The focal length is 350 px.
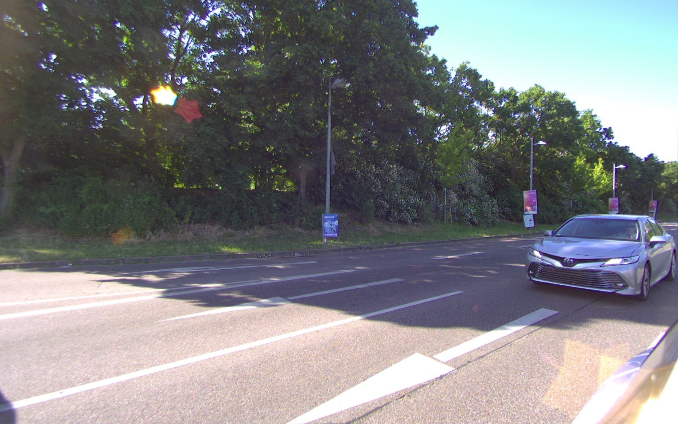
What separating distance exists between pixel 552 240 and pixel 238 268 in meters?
7.04

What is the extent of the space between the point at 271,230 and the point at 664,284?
12254 millimetres

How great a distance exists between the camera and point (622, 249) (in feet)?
19.5

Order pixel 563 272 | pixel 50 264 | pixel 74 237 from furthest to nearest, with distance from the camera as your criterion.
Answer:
pixel 74 237 > pixel 50 264 > pixel 563 272

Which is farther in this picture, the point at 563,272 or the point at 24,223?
the point at 24,223

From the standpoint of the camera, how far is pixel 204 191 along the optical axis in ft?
54.4

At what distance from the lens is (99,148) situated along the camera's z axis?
15.5m

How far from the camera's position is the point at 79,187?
13.4 metres

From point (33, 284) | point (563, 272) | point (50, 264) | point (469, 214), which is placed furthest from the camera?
point (469, 214)

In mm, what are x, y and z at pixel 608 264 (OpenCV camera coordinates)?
(4587, 906, 5858)

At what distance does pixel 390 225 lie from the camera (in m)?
19.6

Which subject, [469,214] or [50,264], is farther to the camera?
[469,214]

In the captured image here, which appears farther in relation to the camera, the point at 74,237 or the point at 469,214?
the point at 469,214

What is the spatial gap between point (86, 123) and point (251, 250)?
28.0 feet

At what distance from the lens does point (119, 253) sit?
978cm

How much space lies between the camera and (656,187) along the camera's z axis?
5018 centimetres

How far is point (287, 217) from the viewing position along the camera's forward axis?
16.3 meters

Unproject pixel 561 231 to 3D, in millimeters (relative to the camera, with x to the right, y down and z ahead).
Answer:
(4892, 496, 7564)

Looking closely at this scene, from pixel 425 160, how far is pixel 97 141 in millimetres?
19976

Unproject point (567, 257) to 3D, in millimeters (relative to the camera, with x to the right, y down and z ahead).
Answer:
(4173, 855, 6281)

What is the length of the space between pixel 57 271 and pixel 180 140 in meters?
5.27

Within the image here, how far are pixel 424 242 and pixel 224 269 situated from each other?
969 cm

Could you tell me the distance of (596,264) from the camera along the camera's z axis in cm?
594
